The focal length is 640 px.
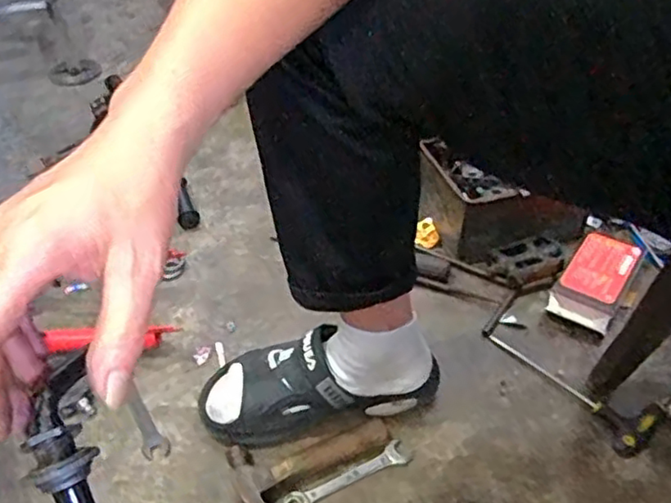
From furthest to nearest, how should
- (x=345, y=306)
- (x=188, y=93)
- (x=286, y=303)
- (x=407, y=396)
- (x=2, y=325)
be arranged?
(x=286, y=303) → (x=407, y=396) → (x=345, y=306) → (x=188, y=93) → (x=2, y=325)

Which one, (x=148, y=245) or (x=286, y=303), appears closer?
(x=148, y=245)

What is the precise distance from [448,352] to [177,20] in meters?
0.579

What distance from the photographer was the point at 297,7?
0.345m

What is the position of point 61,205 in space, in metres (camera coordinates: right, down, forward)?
(-0.120, -0.020, 0.277)

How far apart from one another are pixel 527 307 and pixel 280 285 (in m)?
0.333

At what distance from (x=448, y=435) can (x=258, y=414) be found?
0.214m

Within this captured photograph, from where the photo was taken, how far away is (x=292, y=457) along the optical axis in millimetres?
679

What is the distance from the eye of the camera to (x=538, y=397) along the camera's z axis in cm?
74.9

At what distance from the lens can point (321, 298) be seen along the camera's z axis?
596 millimetres

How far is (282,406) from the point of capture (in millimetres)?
690

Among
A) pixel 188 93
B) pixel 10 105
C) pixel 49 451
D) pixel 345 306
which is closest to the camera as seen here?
pixel 49 451

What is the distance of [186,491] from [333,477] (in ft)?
0.526

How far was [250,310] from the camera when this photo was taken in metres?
0.861

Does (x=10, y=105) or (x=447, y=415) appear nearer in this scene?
(x=447, y=415)

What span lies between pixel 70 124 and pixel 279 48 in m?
1.080

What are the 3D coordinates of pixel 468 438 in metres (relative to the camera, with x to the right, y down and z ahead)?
(0.147, 0.209, 0.712)

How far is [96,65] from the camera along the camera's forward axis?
139.7cm

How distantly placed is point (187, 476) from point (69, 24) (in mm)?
1253

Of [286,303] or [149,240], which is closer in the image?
[149,240]

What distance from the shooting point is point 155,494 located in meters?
0.666

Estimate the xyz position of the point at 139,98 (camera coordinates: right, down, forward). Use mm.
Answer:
(-97, -75, 318)

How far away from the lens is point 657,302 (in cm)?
64.2
